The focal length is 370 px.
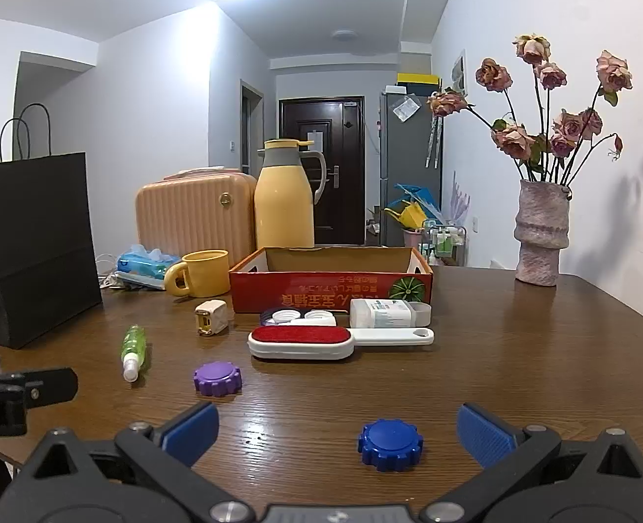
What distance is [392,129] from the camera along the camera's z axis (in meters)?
3.17

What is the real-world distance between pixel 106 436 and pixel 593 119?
0.95 metres

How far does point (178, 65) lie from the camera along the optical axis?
280.7 centimetres

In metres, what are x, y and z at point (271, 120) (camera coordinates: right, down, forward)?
(-0.683, -1.922, 4.686)

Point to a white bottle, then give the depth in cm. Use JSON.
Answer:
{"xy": [380, 314], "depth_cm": 47.5}

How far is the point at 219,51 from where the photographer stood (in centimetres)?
295.7

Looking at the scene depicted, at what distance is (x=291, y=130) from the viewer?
495.1 cm

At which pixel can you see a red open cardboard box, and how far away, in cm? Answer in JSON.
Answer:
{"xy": [331, 288], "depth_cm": 57.3}

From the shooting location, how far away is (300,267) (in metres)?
0.80

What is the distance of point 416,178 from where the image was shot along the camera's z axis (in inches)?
127.00

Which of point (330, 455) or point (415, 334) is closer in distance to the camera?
point (330, 455)

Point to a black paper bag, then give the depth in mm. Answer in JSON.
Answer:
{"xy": [38, 253], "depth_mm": 527}

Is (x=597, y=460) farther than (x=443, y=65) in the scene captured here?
No

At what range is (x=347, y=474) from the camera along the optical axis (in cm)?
24.9

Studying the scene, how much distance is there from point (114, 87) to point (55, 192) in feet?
10.67

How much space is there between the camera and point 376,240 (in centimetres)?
394.5

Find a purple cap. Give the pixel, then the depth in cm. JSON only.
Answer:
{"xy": [216, 378], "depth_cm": 36.4}

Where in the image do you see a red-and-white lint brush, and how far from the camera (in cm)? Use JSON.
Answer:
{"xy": [301, 343], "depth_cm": 42.6}

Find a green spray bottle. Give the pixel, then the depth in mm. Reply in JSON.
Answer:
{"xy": [132, 352], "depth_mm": 409}

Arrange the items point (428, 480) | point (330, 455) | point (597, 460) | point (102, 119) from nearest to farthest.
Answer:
1. point (597, 460)
2. point (428, 480)
3. point (330, 455)
4. point (102, 119)

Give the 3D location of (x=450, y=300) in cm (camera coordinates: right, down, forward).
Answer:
(23.5, 6.8, 64.1)

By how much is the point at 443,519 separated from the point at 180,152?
3.35 meters

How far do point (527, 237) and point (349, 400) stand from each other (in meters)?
0.61
